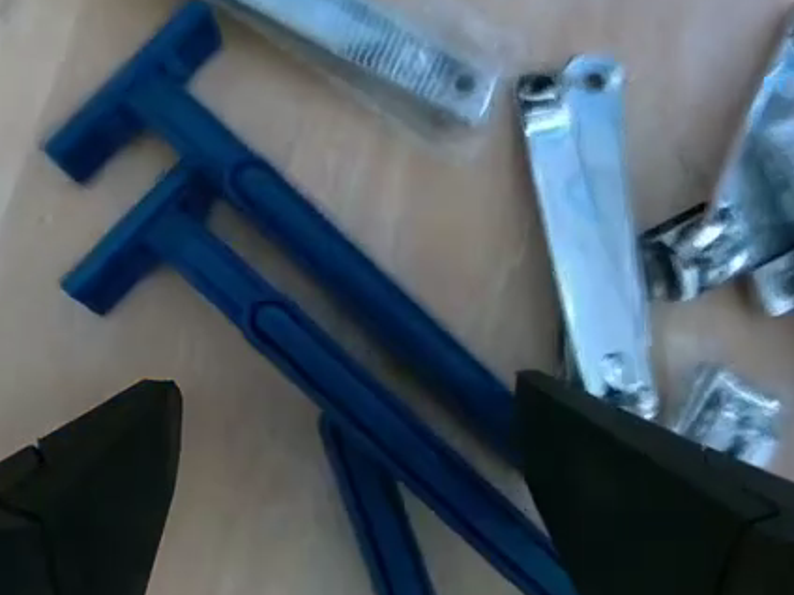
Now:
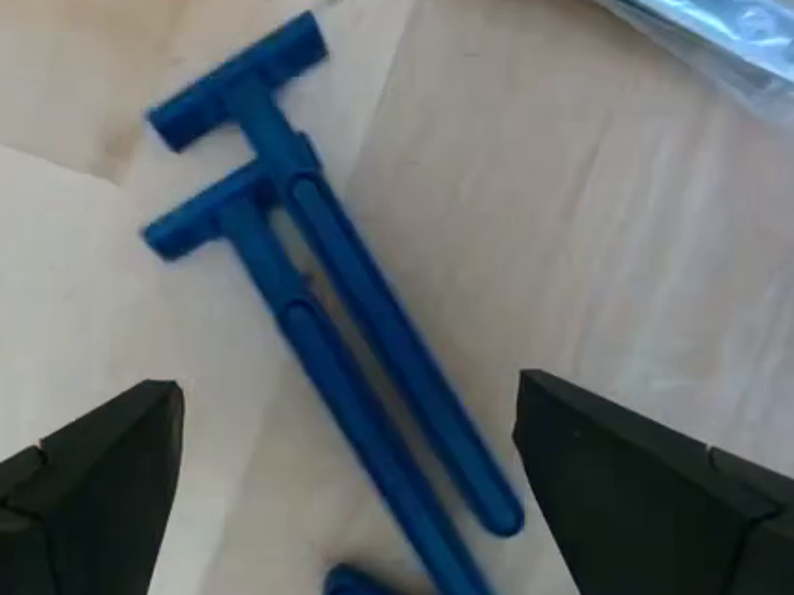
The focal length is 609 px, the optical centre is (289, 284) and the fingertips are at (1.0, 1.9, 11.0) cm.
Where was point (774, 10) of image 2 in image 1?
[426, 44]
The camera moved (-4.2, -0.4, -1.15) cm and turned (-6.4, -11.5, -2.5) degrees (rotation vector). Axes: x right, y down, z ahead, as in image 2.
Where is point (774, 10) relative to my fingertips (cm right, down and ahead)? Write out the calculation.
Match in image 1: (426, 44)
Lens distortion: small
With the camera's turn undone = (426, 44) rotated by (6.4, 11.5, 2.5) degrees = (588, -50)
Disparity in x = 588 - 774 = -186 px
Pixels from centre = 588 - 289 = 299 px
Depth = (focal length * move right - pixels from centre * move ahead) / disparity = (609 * (-4.2) - 299 * (-1.15)) / (-186) = (-2557.8 - (-343.85)) / (-186) = -2213.95 / (-186) = 11.9 cm
Right of the camera = (x - centre x) * depth / focal length = (774 - 289) * 11.9 / 609 = 9.5 cm
Down from the camera = (y - centre y) * depth / focal length = (10 - 284) * 11.9 / 609 = -5.4 cm
Offset = (right, down, depth) - fingertips = (9.5, -5.4, 11.9) - (1.0, 1.9, 11.0) = (8.5, -7.3, 0.9) cm
Between the fingers? no
